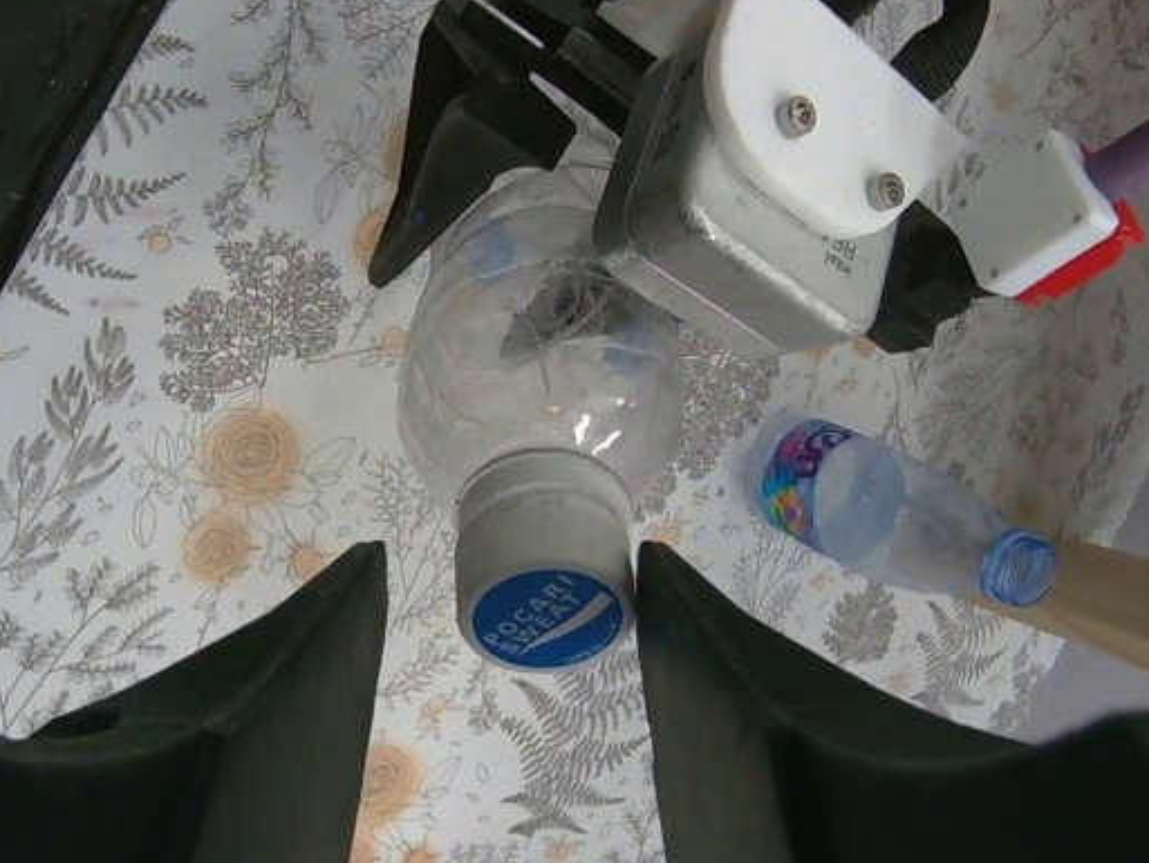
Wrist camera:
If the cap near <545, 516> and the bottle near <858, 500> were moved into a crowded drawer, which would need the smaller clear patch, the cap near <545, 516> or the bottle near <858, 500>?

The cap.

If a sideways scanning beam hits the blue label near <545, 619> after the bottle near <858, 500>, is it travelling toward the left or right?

Left.

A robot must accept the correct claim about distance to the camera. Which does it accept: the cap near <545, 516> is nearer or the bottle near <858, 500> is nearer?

The cap is nearer.

